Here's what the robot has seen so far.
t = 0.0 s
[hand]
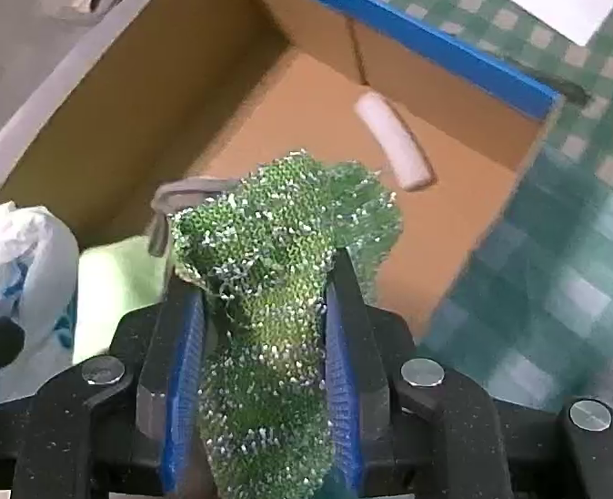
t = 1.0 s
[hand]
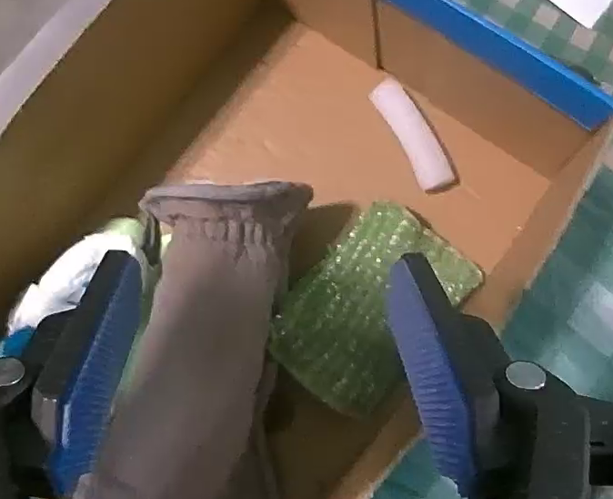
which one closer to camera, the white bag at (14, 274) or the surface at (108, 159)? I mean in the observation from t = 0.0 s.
The white bag at (14, 274)
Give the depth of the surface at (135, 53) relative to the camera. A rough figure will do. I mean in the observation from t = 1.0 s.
282 millimetres
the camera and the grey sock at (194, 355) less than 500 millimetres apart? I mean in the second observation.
Yes
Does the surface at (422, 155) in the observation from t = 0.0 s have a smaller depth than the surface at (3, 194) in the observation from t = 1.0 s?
No
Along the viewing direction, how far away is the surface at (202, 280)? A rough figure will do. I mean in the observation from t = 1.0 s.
242 millimetres
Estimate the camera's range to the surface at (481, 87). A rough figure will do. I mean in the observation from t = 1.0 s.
261 millimetres
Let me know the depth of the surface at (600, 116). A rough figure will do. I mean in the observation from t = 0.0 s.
653 millimetres
